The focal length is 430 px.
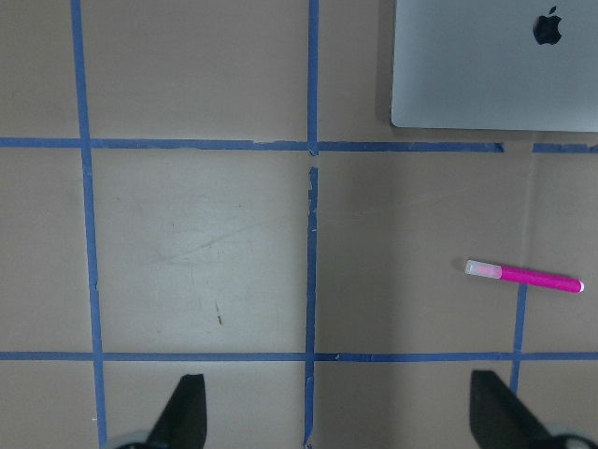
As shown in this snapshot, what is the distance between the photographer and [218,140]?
1.476ft

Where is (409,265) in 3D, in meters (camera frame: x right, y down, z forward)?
(0.119, 0.043, 0.476)

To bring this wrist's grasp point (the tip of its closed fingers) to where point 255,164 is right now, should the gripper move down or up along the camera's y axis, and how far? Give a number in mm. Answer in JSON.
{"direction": "up", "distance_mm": 123}

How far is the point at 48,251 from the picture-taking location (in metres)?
0.46

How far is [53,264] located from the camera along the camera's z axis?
0.47m

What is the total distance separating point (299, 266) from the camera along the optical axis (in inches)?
18.62

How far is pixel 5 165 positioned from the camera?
449mm

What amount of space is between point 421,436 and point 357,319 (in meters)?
0.17

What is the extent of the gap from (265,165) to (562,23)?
330 mm

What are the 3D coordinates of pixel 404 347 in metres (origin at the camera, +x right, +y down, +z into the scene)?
(0.116, 0.137, 0.491)

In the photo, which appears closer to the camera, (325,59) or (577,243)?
(325,59)

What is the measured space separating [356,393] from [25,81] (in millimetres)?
484

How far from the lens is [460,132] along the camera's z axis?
0.45 metres

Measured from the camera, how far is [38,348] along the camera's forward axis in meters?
0.48

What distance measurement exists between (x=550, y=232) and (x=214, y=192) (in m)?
0.37

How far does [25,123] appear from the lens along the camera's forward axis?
0.44 meters

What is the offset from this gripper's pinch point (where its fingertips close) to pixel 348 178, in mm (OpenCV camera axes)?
(38, -108, 299)

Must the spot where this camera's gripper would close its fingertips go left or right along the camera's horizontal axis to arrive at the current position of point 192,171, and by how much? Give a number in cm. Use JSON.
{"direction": "left", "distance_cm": 12.6}

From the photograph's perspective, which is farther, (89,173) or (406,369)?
(406,369)

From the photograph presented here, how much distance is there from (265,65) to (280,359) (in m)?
0.32

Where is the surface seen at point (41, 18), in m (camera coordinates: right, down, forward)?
(-0.257, -0.206, 0.427)

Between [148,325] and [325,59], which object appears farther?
[148,325]

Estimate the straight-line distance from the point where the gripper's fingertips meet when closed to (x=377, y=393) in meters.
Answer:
0.37

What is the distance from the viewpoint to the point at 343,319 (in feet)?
1.59

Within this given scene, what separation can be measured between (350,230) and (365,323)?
107 mm
